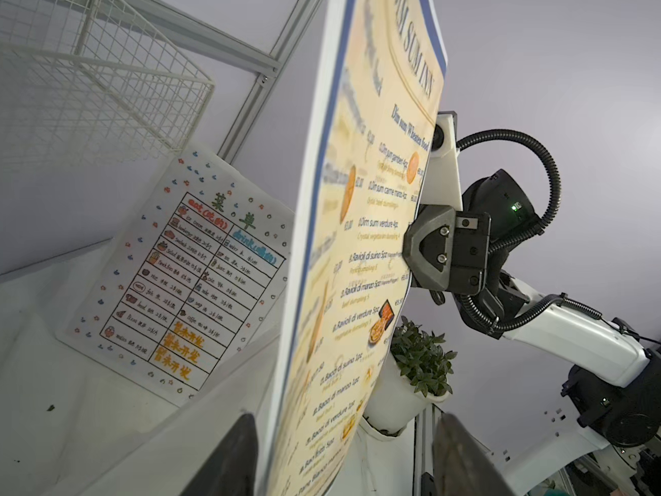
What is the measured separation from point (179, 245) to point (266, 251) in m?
0.115

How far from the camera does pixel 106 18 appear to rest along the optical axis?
36.3 cm

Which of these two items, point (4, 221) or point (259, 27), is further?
point (259, 27)

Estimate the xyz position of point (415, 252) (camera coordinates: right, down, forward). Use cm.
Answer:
(6.0, 0.3, 23.4)

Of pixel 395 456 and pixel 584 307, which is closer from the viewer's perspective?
pixel 584 307

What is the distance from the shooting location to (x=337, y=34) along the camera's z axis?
0.075m

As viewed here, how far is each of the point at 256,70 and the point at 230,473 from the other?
2.342 feet

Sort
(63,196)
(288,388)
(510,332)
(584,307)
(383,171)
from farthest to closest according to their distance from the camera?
(63,196) → (584,307) → (510,332) → (383,171) → (288,388)

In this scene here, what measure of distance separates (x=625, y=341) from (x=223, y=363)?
0.528 metres

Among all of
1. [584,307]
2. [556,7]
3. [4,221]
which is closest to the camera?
[584,307]

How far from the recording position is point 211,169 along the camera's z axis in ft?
1.506

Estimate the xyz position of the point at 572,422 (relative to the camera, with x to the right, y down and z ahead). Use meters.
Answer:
(0.333, 0.224, 0.451)

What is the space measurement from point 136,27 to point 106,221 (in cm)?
35.8

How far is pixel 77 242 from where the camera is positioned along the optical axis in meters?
0.619

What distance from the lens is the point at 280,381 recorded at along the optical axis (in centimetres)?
8.6

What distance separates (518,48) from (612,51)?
0.533 ft

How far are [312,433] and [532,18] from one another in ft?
2.503

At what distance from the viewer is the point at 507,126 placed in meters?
0.667

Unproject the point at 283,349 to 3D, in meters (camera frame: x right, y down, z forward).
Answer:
(-0.011, 0.022, 0.083)

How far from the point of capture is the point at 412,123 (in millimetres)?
178

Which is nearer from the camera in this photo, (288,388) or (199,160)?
(288,388)

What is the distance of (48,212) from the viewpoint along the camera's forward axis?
0.523 m

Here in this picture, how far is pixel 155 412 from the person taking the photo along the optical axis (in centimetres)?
49.3
